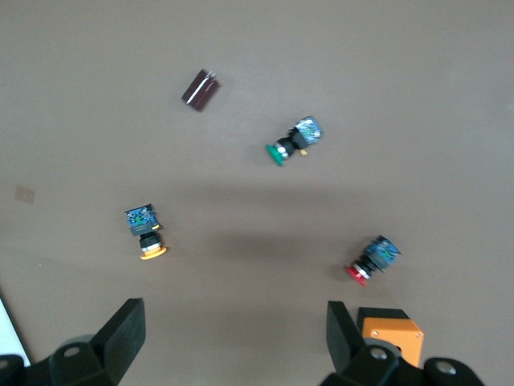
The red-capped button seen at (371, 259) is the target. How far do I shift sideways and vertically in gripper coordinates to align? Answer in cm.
18.5 centimeters right, then 7.4 centimeters down
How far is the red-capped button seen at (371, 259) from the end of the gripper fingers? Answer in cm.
35.9 centimeters
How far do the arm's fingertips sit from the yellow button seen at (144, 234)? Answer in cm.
34.3 centimeters
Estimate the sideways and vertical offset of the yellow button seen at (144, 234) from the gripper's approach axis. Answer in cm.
15.9 centimeters left, then 3.6 centimeters down
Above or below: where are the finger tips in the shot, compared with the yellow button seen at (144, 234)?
below
